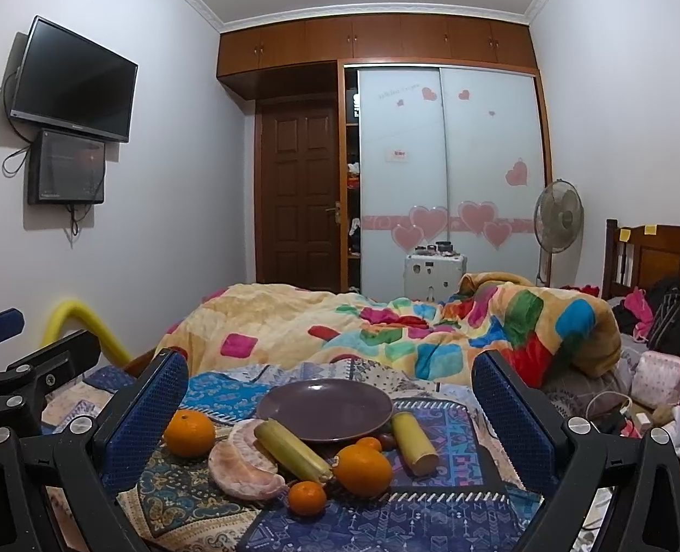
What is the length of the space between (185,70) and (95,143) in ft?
3.637

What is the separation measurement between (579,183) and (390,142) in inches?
52.73

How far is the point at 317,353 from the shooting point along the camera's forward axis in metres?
0.772

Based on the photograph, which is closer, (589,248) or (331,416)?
(331,416)

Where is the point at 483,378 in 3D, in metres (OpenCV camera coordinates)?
(0.048, 0.034, 0.101)

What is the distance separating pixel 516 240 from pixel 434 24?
5.714 ft

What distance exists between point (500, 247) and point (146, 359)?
2.193 m

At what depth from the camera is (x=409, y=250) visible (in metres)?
2.303

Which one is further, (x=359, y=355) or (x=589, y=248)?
(x=589, y=248)

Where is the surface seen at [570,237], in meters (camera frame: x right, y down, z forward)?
(1.360, -0.210, 1.639)

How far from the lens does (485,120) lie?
2.074 meters

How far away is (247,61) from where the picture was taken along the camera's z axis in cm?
221.3

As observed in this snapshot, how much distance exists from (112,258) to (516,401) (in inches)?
69.42

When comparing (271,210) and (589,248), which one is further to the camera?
(271,210)

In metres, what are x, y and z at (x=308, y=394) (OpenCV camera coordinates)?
(-0.050, 0.195, 0.527)

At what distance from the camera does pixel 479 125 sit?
2087 mm

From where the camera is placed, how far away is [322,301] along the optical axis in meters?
1.253

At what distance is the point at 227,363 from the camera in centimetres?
79.4

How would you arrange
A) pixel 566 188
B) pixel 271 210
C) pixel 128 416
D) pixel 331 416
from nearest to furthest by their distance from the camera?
pixel 128 416
pixel 331 416
pixel 566 188
pixel 271 210

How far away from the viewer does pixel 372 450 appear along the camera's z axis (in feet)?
1.045

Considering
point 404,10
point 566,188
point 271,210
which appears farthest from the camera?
point 271,210

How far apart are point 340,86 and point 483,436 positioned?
236.7 centimetres

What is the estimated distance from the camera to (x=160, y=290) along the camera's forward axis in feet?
5.946
